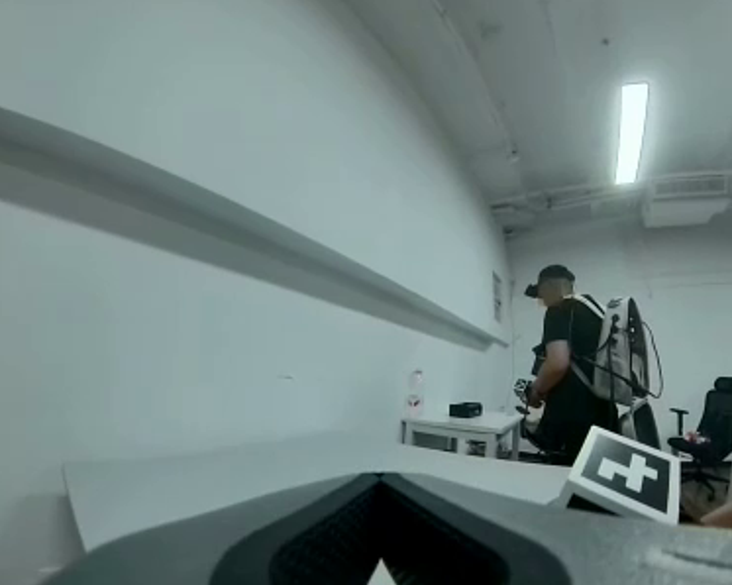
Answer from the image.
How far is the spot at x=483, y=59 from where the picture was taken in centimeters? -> 181 cm
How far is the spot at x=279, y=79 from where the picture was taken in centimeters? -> 99 cm
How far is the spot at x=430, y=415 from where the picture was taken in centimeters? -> 171 cm
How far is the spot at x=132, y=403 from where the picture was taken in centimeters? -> 61 cm
